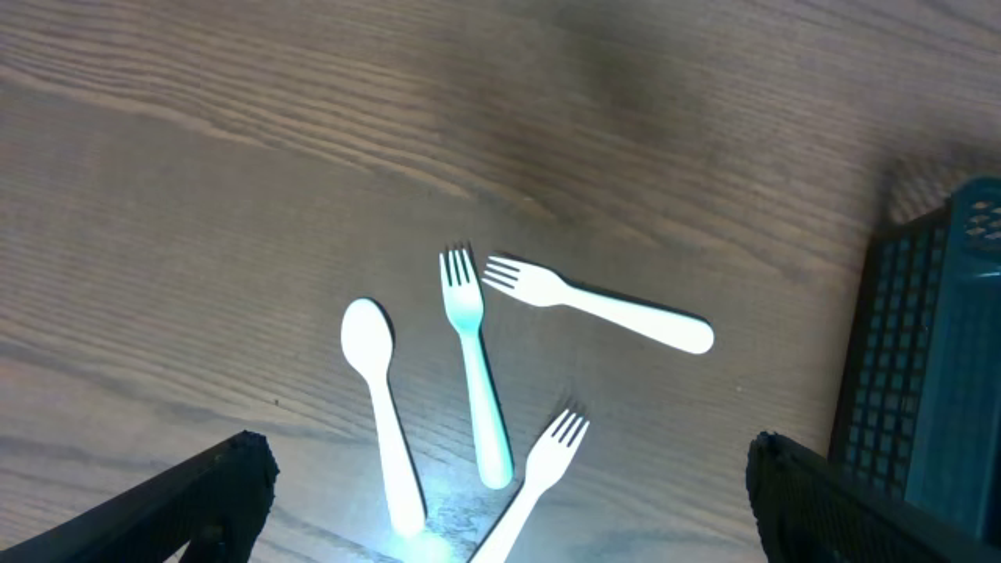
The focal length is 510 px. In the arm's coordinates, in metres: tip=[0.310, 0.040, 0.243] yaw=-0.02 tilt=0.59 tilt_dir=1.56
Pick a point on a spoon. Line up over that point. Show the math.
Spoon: at (366, 337)
Spot straight below the gripper: (504, 380)
Offset right in the image ≈ -0.095 m
Offset up in the image ≈ 0.028 m
Image right, in the arm's axes = (cos(yaw), sin(yaw)) = (cos(-0.02), sin(-0.02)) = (1.000, -0.020)
Image up, in the arm's axes = (-sin(yaw), cos(yaw)) = (0.020, 1.000)
Move = offset right * image right + offset up * image up = -0.095 * (1.000, -0.020) + 0.028 * (0.020, 1.000) = (-0.094, 0.030) m
Goal = tip + move = (0.310, 0.040) + (-0.094, 0.030) = (0.216, 0.070) m
Distance to move = sqrt((-0.094)^2 + 0.030^2) = 0.099 m
Already lined up (within 0.02 m)? 0.099 >= 0.02, so no
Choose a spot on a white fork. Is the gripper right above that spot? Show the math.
White fork: at (529, 282)
Spot straight below the gripper: (504, 380)
Offset right in the image ≈ 0.017 m
Offset up in the image ≈ 0.067 m
Image right, in the arm's axes = (cos(yaw), sin(yaw)) = (cos(-0.02), sin(-0.02)) = (1.000, -0.020)
Image up, in the arm's axes = (-sin(yaw), cos(yaw)) = (0.020, 1.000)
Move = offset right * image right + offset up * image up = 0.017 * (1.000, -0.020) + 0.067 * (0.020, 1.000) = (0.018, 0.067) m
Goal = tip + move = (0.310, 0.040) + (0.018, 0.067) = (0.328, 0.107) m
Distance to move = sqrt(0.018^2 + 0.067^2) = 0.069 m
Lined up (within 0.02 m)? 0.069 >= 0.02, so no
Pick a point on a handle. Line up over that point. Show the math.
Handle: at (495, 462)
Spot straight below the gripper: (504, 380)
Offset right in the image ≈ -0.005 m
Offset up in the image ≈ -0.053 m
Image right, in the arm's axes = (cos(yaw), sin(yaw)) = (cos(-0.02), sin(-0.02)) = (1.000, -0.020)
Image up, in the arm's axes = (-sin(yaw), cos(yaw)) = (0.020, 1.000)
Move = offset right * image right + offset up * image up = -0.005 * (1.000, -0.020) + (-0.053) * (0.020, 1.000) = (-0.006, -0.053) m
Goal = tip + move = (0.310, 0.040) + (-0.006, -0.053) = (0.304, -0.013) m
Distance to move = sqrt((-0.006)^2 + (-0.053)^2) = 0.053 m
Already lined up (within 0.02 m)? 0.053 >= 0.02, so no
